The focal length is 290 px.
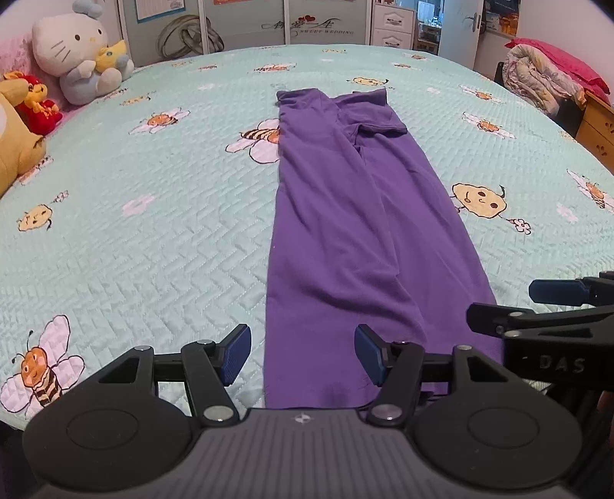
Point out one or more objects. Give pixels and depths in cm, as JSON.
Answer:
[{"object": "purple garment", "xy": [345, 215], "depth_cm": 30.6}, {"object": "bed", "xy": [154, 230], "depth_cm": 30.3}]

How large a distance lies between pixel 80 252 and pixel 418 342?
0.390m

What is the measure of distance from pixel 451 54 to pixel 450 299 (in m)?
3.285

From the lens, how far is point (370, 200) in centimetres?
31.3

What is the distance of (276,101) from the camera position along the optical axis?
57.1 cm

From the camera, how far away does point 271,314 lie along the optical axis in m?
0.232

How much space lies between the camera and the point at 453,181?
36.3 cm

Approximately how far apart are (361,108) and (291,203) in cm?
30.3

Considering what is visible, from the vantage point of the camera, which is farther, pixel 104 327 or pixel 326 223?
pixel 326 223

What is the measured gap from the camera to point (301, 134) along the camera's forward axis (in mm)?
423

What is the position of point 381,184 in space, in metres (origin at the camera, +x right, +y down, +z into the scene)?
(0.098, -0.096, 0.338)

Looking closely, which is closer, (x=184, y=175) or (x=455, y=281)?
(x=455, y=281)

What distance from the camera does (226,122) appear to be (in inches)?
19.60

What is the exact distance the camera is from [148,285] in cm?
25.3

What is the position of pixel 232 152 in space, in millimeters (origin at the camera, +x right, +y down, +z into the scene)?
(-111, -171, 417)

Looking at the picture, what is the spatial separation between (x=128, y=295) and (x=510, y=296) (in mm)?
388

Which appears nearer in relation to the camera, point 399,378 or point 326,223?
point 399,378

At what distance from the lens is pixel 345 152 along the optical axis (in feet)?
1.231
